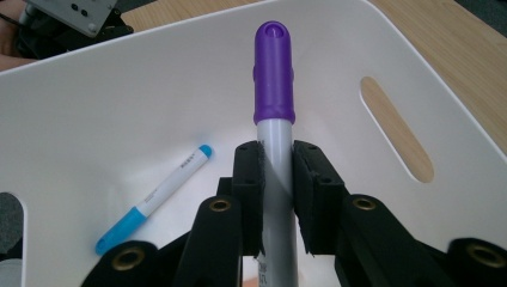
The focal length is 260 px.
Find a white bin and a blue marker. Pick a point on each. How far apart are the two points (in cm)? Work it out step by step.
White bin: at (420, 78), depth ~ 14.2 cm
Blue marker: at (156, 197), depth ~ 24.4 cm
Gap in the image plane ~ 20.3 cm
Depth gap = 24.4 - 14.2 = 10.2 cm
Distance = sqrt(gap in the image plane**2 + depth gap**2) = sqrt(20.3**2 + 10.2**2) = 22.7 cm
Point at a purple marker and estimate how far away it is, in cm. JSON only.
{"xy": [273, 84], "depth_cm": 10.9}
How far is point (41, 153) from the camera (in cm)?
18.9
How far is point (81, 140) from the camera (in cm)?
20.5
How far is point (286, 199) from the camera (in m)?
0.096
